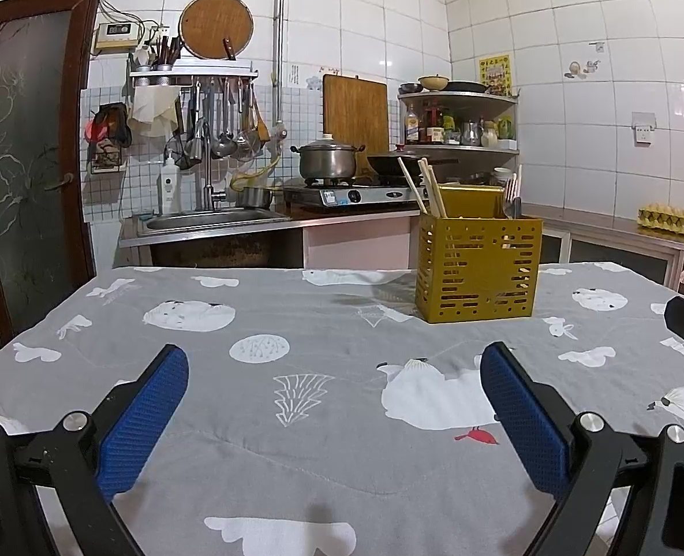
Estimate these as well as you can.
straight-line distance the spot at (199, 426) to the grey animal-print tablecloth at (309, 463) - 88 millimeters.
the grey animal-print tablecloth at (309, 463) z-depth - 210 millimeters.
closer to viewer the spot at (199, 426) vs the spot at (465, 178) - The spot at (199, 426).
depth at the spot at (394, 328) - 406 millimeters.
